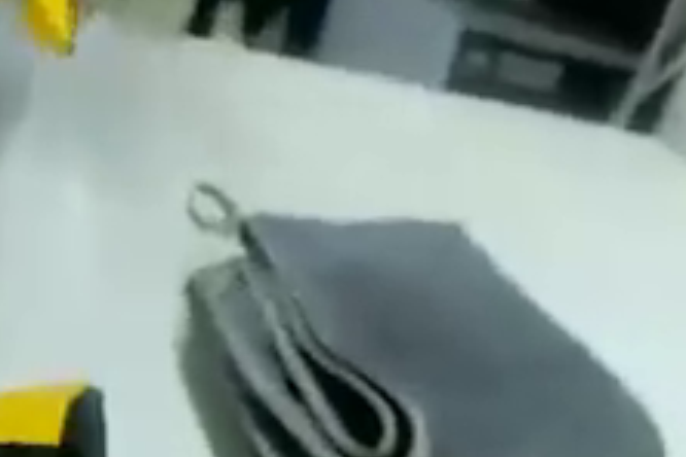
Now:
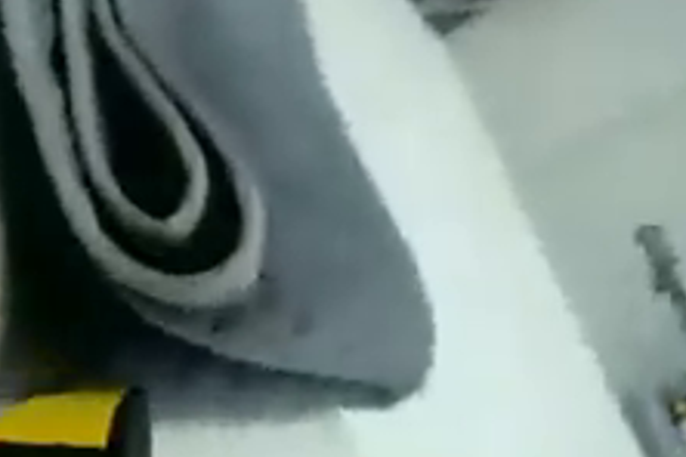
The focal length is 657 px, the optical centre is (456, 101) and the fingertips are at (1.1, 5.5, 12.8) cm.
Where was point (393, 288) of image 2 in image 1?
[593, 396]
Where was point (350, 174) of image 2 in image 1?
[536, 327]
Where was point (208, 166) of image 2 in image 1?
[389, 406]
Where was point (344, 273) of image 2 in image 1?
[542, 407]
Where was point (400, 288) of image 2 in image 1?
[599, 393]
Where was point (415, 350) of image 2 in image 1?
[632, 432]
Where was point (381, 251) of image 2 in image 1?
[574, 375]
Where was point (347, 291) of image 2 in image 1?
[546, 419]
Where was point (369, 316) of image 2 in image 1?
[568, 429]
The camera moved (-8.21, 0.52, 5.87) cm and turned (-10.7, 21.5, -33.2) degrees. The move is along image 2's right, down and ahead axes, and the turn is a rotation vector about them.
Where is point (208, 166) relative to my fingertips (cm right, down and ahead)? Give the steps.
Same point in image 1: (389, 406)
Lens distortion: too large to triangulate
Depth ≈ 12.0 cm
Right of the camera ≈ -4.8 cm
Down from the camera ≈ 1.3 cm
Offset = (right, down, depth) − fingertips = (-4.8, 1.3, 12.0) − (1.1, 5.5, 12.8) = (-5.9, -4.2, -0.8) cm
Between the fingers? no
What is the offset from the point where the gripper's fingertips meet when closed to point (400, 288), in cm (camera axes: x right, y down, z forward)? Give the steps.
Same point in image 1: (599, 393)
Lens distortion: large, but it has little effect on this depth
Corrected for the turn = (599, 393) rotated by (10.7, -21.5, 33.2) degrees = (217, 227)
Disparity in x = 217 − 400 = -183 px
Pixels from centre = 217 − 456 = -239 px
Depth = (focal length × move right − pixels from centre × move ahead) / disparity = (657 × (-8.21) − (-239) × 5.87) / (-183) = (-5393.97 − (-1402.93)) / (-183) = -3991.04 / (-183) = 21.8 cm
Right of the camera ≈ -1.9 cm
Down from the camera ≈ 6.4 cm
Offset = (right, down, depth) − fingertips = (-1.9, 6.4, 21.8) − (1.1, 5.5, 12.8) = (-3.0, 0.9, 9.0) cm
Between the fingers? no
